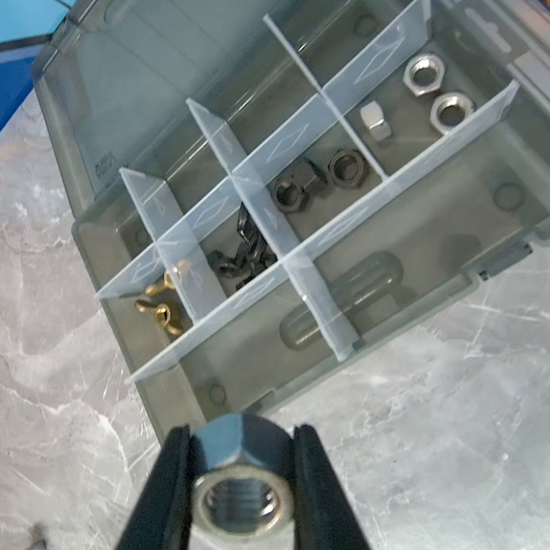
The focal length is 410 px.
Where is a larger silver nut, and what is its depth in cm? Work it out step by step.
Position in the image: (241, 491)
Endpoints: (242, 414), (242, 540)
Size in the image = 540 - 414 = 126 px
Physical size ≈ 2.8 cm
Distance = focal length × physical size / size in the image = 410 × 2.8 / 126 = 9.1 cm
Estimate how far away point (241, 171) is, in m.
0.262
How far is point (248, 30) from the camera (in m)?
0.326
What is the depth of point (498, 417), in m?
0.235
